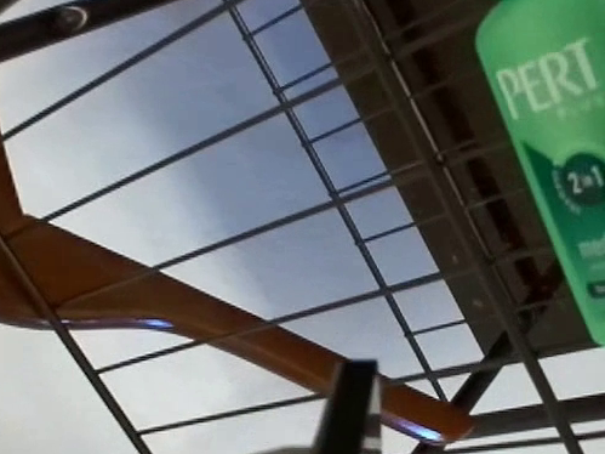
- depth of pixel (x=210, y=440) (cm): 77
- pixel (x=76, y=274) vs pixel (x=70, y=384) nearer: pixel (x=76, y=274)
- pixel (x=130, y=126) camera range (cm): 78
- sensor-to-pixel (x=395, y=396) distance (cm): 44
